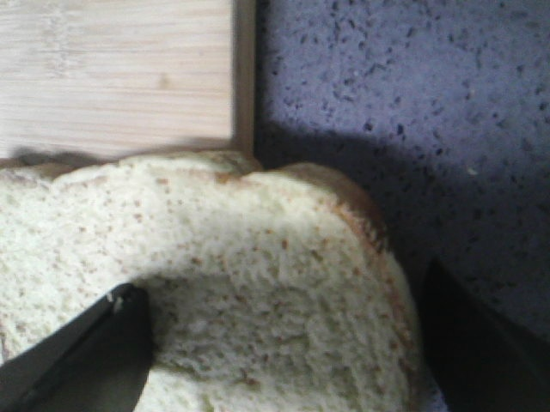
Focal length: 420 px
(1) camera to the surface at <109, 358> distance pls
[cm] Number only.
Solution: 9.5
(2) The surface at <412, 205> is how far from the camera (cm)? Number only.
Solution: 13.0
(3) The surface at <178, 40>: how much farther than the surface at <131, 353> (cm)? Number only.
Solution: 2.0
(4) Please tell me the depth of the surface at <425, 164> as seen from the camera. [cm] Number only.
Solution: 12.7
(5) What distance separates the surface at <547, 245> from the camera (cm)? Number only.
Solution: 12.0
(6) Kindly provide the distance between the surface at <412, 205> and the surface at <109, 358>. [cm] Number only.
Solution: 9.3
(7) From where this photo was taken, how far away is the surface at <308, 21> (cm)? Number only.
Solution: 13.0
